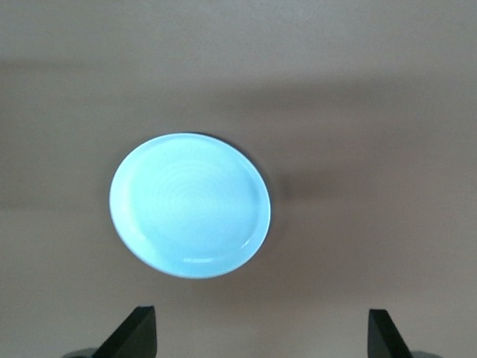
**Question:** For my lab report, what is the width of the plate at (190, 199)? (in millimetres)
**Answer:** 191

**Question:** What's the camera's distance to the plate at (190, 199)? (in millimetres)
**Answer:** 439

